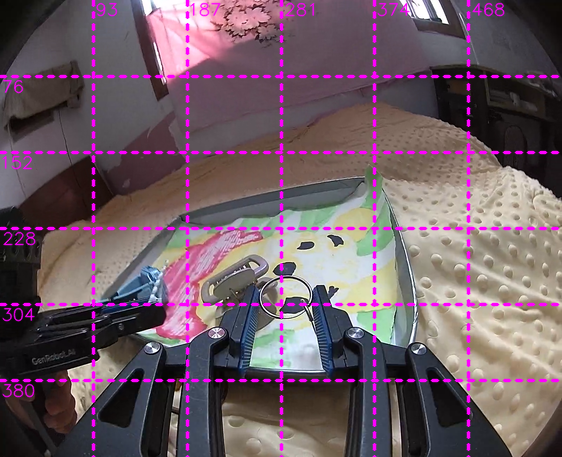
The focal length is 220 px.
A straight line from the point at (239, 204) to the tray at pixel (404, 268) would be 274 millimeters long.
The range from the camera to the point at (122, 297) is 169 millimeters.
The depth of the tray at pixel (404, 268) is 126 millimeters.
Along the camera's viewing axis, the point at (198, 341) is 71 millimeters out.
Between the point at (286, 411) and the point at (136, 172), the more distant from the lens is the point at (136, 172).
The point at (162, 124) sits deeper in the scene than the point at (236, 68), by 230 millimeters.
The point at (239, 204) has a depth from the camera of 344 millimeters.
